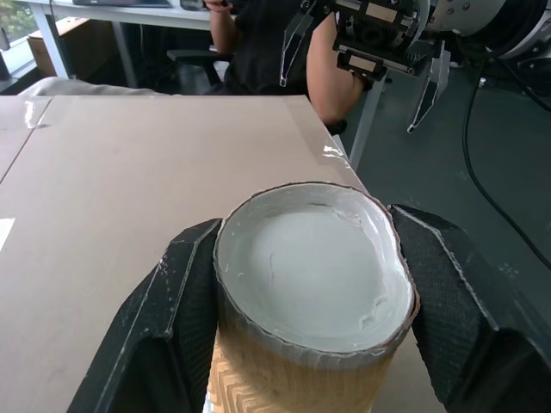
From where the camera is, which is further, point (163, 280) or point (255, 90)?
point (255, 90)

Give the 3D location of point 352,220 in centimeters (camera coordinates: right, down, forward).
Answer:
(2.2, 0.3, 9.9)

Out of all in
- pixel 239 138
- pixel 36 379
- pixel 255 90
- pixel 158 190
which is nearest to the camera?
pixel 36 379

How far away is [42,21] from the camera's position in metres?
1.164

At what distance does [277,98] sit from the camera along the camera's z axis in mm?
578

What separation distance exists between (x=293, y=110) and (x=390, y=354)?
0.505 metres

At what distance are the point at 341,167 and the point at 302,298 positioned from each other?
35.8 cm

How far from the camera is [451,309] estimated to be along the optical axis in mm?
66

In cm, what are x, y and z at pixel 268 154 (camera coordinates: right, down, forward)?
(-1.1, -6.9, 43.1)

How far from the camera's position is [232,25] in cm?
101.1

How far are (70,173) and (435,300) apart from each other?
15.60 inches

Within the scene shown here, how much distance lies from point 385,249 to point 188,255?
5.0 centimetres

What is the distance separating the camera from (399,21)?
0.206m

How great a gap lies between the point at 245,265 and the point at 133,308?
3.0 centimetres

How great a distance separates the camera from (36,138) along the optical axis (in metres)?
0.412

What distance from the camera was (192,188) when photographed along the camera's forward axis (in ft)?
1.200

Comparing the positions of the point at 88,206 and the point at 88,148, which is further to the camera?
the point at 88,148

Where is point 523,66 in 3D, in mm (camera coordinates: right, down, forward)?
(217, -126, 297)

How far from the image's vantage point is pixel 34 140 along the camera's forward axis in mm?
407

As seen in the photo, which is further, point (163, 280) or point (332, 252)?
point (332, 252)

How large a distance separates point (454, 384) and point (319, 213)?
0.053 metres

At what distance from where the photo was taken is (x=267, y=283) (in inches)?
3.29

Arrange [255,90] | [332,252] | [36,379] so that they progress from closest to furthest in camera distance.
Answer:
[332,252] < [36,379] < [255,90]
